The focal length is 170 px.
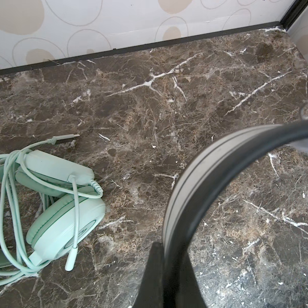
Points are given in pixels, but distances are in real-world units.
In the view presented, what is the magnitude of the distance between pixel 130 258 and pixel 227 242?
181mm

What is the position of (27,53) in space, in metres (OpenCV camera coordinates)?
(-0.276, -0.208, 0.404)

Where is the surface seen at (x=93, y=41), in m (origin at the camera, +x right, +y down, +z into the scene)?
(-0.144, -0.253, 0.428)

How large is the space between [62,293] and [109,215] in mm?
123

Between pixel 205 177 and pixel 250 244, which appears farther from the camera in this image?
pixel 250 244

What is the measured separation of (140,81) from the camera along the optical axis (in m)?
0.41

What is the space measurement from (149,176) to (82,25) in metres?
0.34

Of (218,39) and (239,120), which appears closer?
(239,120)

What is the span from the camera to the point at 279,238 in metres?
0.33

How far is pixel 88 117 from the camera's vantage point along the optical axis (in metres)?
0.38

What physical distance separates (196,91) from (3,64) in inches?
17.23

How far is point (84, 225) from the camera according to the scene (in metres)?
0.23

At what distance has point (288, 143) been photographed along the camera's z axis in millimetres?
62

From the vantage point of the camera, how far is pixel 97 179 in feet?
1.11

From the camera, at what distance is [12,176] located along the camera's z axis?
263 mm

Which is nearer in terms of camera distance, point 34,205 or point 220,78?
point 34,205

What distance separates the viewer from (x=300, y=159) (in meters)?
0.39
